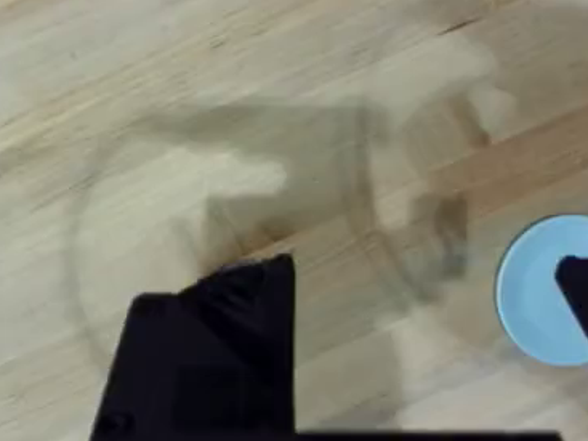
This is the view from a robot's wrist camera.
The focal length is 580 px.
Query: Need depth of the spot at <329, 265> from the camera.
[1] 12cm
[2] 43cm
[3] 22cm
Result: [2]
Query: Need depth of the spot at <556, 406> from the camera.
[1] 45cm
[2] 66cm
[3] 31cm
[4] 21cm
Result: [1]
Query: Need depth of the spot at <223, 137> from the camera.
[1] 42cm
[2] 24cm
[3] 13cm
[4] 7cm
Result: [1]
